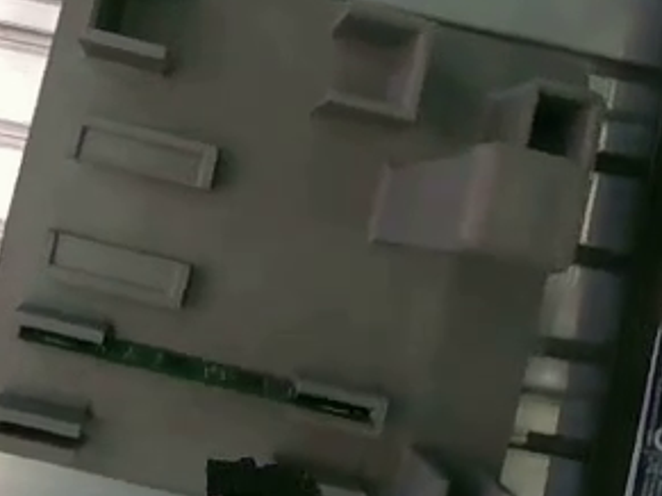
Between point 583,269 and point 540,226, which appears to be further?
point 583,269

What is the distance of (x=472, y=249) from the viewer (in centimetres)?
23.8

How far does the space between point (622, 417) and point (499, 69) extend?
0.147 m

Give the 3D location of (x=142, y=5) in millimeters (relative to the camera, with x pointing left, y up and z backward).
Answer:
(75, 97, -348)

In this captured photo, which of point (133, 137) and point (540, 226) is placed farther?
point (133, 137)

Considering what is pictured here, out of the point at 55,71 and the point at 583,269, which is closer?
the point at 55,71

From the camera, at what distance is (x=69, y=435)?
332 mm

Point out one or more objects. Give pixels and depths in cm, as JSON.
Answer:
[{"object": "grey holder plate", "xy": [251, 244], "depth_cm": 36.1}]

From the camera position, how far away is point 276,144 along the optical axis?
360 mm

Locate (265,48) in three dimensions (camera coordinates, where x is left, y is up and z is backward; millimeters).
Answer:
(26, 80, -357)

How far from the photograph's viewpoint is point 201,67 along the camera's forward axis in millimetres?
353

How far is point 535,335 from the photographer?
0.391m

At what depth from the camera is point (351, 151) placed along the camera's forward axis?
36.6 centimetres

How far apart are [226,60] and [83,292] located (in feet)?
0.355

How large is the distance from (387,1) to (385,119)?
0.063m

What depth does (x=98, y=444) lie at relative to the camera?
0.356 m

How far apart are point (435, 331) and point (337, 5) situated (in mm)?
137

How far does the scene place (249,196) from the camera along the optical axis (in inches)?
14.15
